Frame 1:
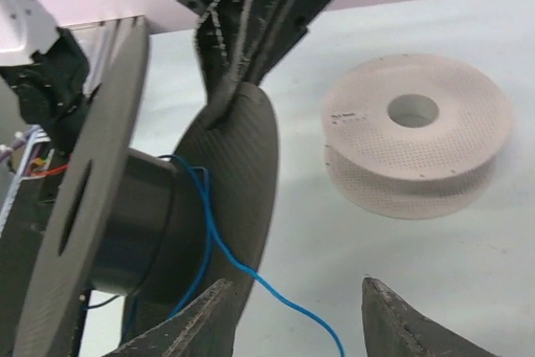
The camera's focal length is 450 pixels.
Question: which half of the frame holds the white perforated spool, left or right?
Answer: Right.

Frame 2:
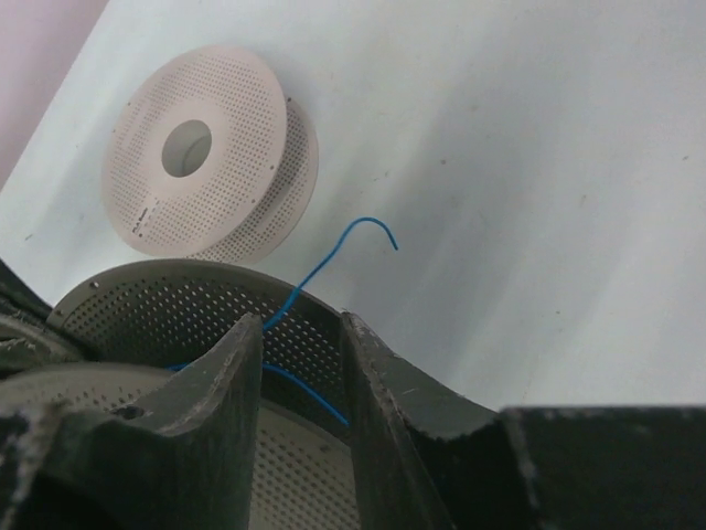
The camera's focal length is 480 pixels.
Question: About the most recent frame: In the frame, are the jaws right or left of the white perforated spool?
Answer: Right.

